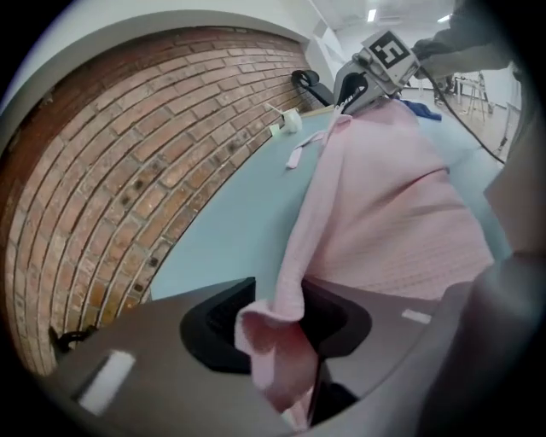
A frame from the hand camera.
Query: distance camera the spot at (267, 195)
Result: approx. 0.286 m
Query: Give the 3D distance separating the spot at (245, 145) and the spot at (202, 136).
Result: approx. 0.194 m
Query: Please tell me the depth of the spot at (212, 208) as seen from the camera.
Result: approx. 0.390 m
Query: Ranking the spot at (239, 270) and the spot at (202, 136) by distance from the camera, which comes out farther?
Result: the spot at (202, 136)
Query: Is the separation between the spot at (210, 125) and the camera under 0.9 m?
Result: yes
Query: If I'm looking through this camera, how far away is the spot at (245, 145)?
Result: approx. 0.527 m
